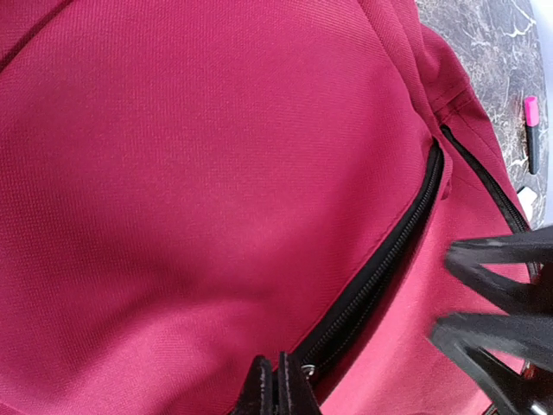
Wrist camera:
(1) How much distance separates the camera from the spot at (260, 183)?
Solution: Estimated at 11.0 centimetres.
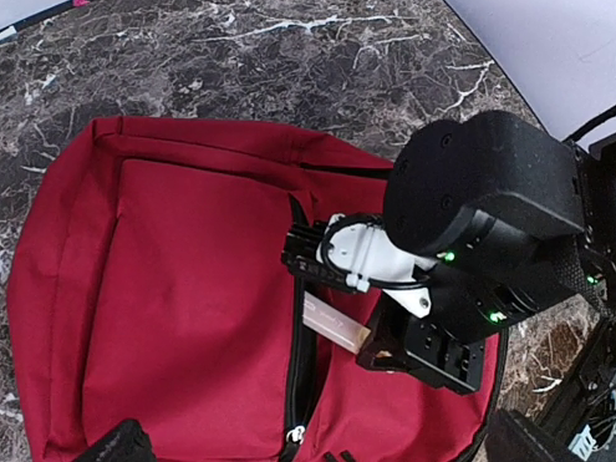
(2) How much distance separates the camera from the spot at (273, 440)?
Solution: Estimated at 27.5 centimetres.
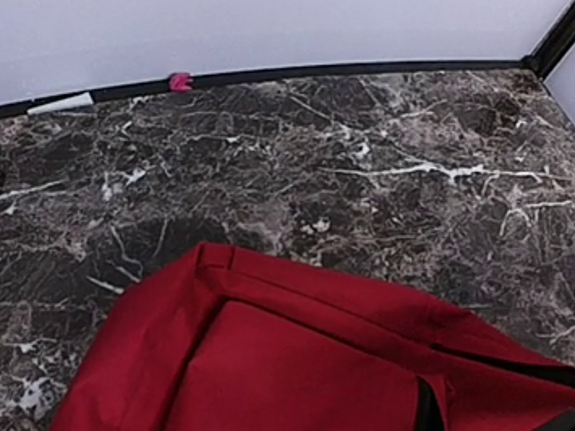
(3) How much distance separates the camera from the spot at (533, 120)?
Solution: Estimated at 66.4 centimetres.
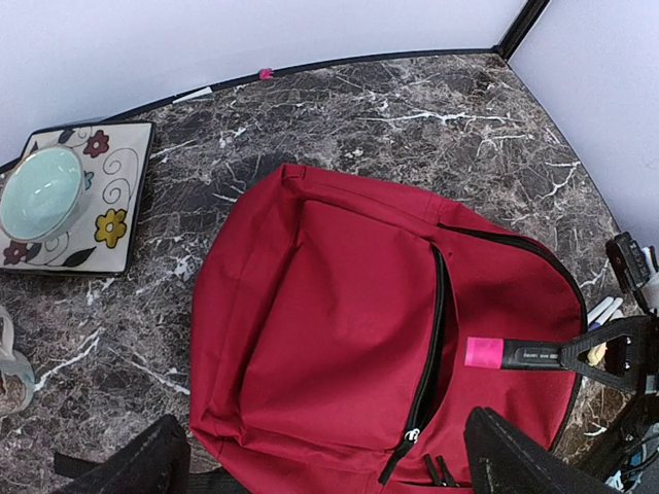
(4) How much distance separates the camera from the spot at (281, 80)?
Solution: Estimated at 48.4 centimetres.
